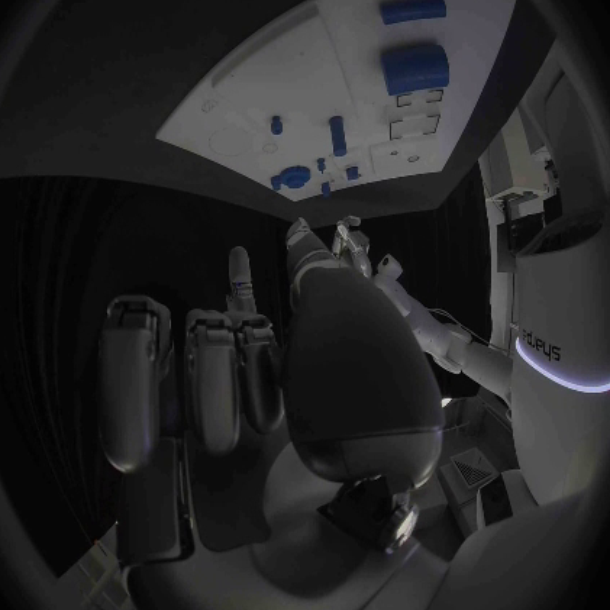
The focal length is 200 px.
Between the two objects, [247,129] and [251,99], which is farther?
[247,129]

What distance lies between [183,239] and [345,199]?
0.613 metres

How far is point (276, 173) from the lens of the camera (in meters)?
0.338

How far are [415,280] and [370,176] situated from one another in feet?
3.640

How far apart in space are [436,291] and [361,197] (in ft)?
3.571

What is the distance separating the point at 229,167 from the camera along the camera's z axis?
28.7 cm

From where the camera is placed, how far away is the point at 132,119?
12.5 cm

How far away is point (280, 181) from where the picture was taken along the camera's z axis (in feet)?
1.152

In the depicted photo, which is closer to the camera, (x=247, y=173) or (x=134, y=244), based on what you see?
(x=247, y=173)

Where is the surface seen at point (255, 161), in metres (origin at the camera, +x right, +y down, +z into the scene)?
(-0.080, -0.195, 0.287)

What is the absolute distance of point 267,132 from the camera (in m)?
0.220

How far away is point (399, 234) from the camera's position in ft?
4.169

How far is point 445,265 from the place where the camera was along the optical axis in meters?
1.211

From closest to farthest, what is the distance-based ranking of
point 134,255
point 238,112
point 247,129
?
point 238,112 → point 247,129 → point 134,255

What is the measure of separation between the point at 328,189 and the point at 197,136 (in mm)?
293

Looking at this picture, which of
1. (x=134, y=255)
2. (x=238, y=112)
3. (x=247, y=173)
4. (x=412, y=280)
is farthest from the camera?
(x=412, y=280)

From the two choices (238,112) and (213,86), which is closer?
(213,86)

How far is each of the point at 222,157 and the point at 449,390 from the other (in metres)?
1.679

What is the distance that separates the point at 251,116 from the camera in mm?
171

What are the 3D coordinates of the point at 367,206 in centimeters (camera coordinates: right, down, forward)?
(21.9, -26.8, 62.2)

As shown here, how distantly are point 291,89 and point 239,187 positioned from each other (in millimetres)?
273

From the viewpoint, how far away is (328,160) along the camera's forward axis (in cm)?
31.4

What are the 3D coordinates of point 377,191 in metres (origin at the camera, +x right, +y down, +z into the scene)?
(0.208, -0.250, 0.494)
